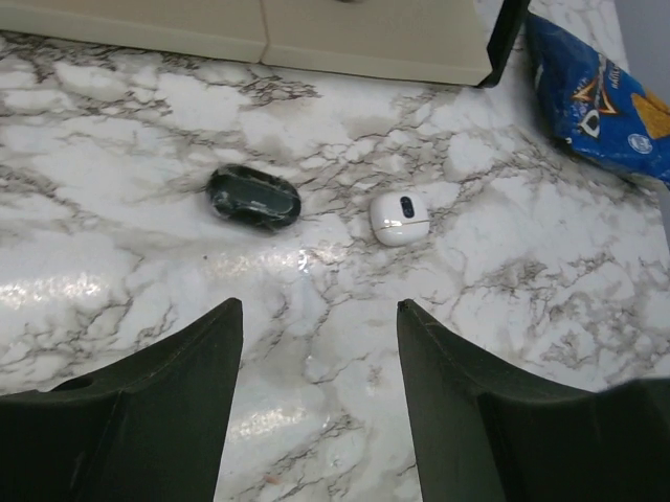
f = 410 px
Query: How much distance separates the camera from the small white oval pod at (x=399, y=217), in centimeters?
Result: around 33.9 centimeters
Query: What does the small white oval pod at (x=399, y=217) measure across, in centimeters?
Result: around 5.0 centimeters
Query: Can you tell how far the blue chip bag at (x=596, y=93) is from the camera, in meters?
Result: around 0.492 meters
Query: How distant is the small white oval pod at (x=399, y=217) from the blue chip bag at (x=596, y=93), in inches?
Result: around 13.6 inches
